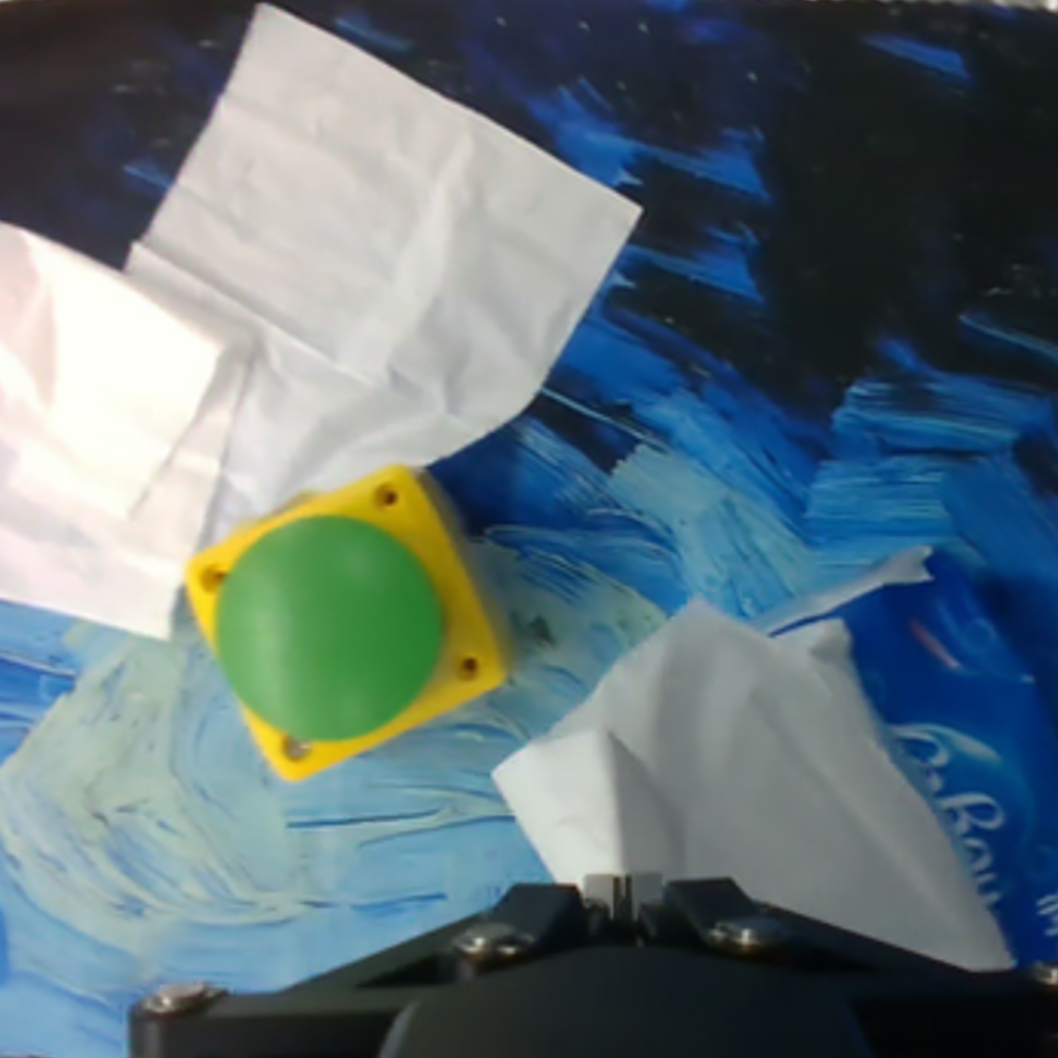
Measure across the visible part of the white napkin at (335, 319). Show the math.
True span ≈ 13.4 cm
Edges: (154, 221), (512, 415)
Apparent span = sqrt((512 - 154)^2 + (415 - 221)^2) = 407 px
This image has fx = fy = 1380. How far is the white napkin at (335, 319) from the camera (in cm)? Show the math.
Depth = focal length * true span / apparent span = 1380 * 13.4 / 407 = 45.4 cm
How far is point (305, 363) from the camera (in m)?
0.452
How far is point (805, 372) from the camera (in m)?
0.452
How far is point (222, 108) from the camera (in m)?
0.458
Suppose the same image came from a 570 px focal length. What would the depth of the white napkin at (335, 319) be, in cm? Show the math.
Depth = focal length * true span / apparent span = 570 * 13.4 / 407 = 18.8 cm
